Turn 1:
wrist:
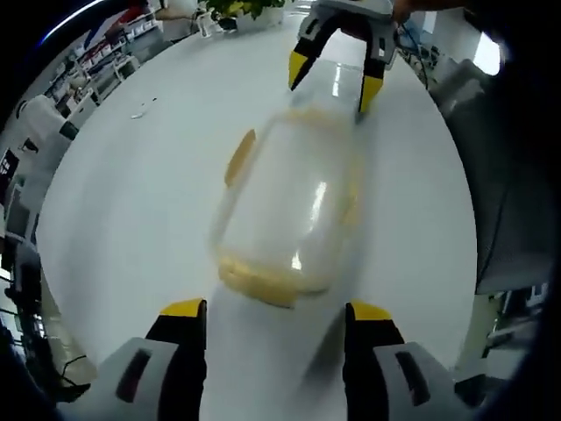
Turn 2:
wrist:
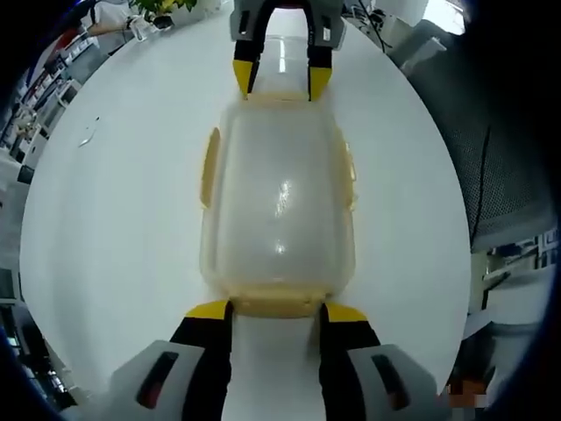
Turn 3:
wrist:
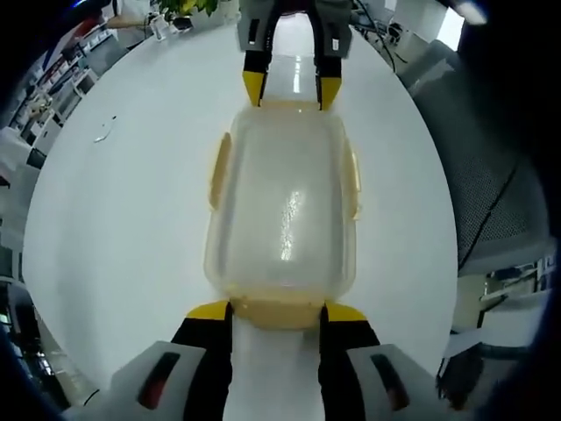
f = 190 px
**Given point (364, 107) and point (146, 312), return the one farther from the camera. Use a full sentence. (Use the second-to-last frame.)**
Looking at point (364, 107) and point (146, 312), the one further back is point (364, 107).

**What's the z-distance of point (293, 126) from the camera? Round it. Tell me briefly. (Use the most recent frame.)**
The scene depth at point (293, 126) is 15 cm.

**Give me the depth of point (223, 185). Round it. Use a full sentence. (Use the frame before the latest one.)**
From where the picture was taken, point (223, 185) is about 14 cm away.

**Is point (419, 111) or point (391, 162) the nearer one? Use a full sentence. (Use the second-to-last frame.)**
Comparing point (419, 111) and point (391, 162), the smaller distance from the camera belongs to point (391, 162).

